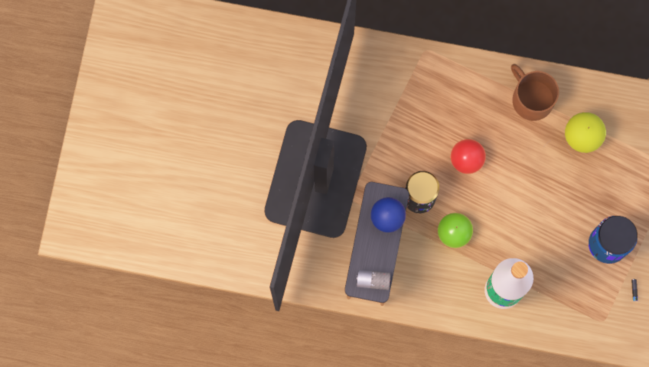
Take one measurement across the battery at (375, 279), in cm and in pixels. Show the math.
Physical size ≈ 6.0 cm
Edges: (356, 278), (388, 281)
Size in pixels = √((388 - 356)² + (281 - 278)²) = 32 px
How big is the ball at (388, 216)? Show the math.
Physical size ≈ 6.5 cm
Edges: (388, 197), (388, 232)
Size in pixels = 232 - 197 = 35 px
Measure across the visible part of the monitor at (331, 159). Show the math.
Physical size ≈ 16.9 cm
Edges: (282, 146), (361, 168)
Size in pixels = √((361 - 282)² + (168 - 146)²) = 82 px
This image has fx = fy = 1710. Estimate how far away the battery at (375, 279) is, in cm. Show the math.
Depth = focal length × physical size / size in pixels = 1710 × 6.0 / 32 = 320.6 cm
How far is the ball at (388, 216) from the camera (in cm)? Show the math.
Depth = focal length × physical size / size in pixels = 1710 × 6.5 / 35 = 317.6 cm
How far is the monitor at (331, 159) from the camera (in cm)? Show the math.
Depth = focal length × physical size / size in pixels = 1710 × 16.9 / 82 = 352.4 cm
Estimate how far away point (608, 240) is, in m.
3.346
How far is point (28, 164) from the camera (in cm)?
429.7
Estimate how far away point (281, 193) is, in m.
3.479
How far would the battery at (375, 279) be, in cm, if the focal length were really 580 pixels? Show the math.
Depth = focal length × physical size / size in pixels = 580 × 6.0 / 32 = 108.8 cm
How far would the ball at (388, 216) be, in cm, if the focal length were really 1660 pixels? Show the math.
Depth = focal length × physical size / size in pixels = 1660 × 6.5 / 35 = 308.3 cm
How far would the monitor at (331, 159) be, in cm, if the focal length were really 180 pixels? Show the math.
Depth = focal length × physical size / size in pixels = 180 × 16.9 / 82 = 37.1 cm
